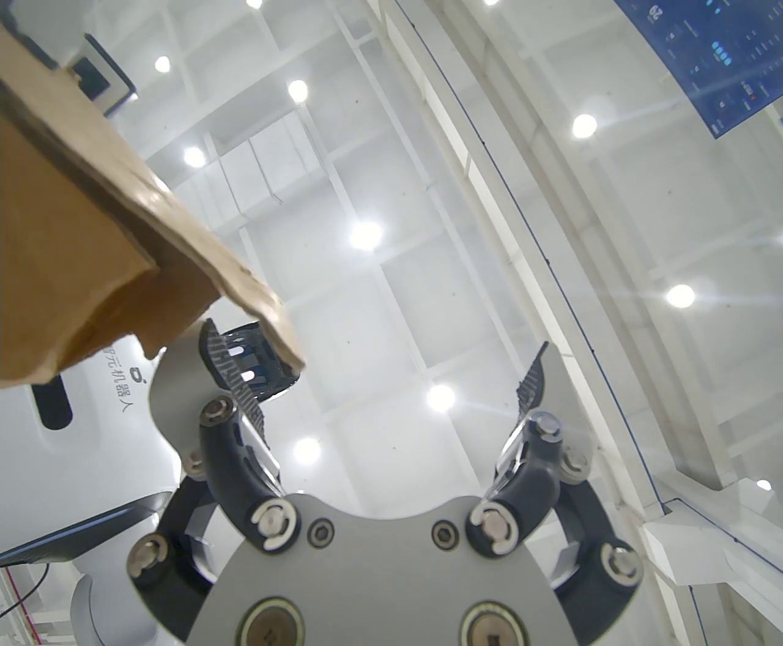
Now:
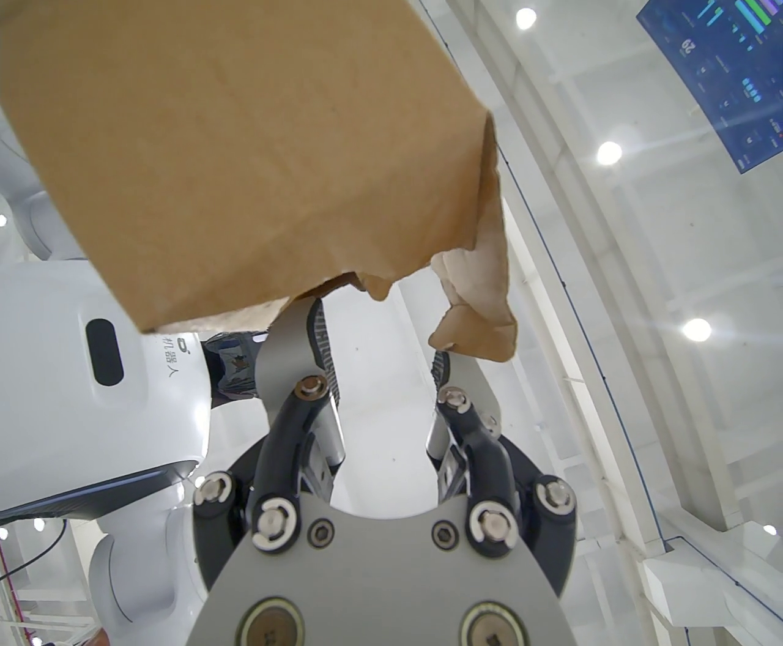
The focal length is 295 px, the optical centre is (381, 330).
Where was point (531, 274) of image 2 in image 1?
[515, 254]
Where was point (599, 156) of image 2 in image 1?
[575, 130]
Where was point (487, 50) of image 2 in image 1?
[455, 27]
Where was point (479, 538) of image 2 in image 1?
on the gripper
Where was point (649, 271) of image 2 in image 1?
[630, 242]
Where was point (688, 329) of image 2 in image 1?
[672, 296]
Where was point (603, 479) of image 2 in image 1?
[598, 449]
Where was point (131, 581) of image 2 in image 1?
[114, 618]
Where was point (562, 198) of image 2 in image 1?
[540, 175]
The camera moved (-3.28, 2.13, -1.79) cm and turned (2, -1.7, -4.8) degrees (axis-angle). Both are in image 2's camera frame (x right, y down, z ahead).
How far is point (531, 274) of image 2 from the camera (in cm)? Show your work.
In image 1: (515, 254)
Lens distortion: small
With the camera's turn undone = (515, 254) rotated by (-2, 1.7, 4.8) degrees = (530, 276)
Disparity in y = 276 − 274 = 2 px, too small to triangulate
Depth by eye ≈ 410.2 cm
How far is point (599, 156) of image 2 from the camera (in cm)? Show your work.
In image 1: (575, 130)
Lens distortion: too large to triangulate
Depth by eye ≈ 391.8 cm
